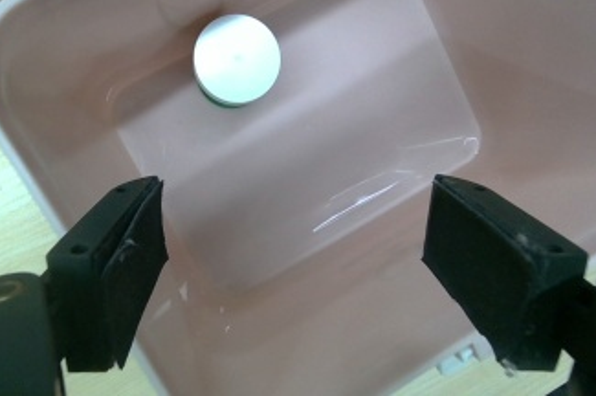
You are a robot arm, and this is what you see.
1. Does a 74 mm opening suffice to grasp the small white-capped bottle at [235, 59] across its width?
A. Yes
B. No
A
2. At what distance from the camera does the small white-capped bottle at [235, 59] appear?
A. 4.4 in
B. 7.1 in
B
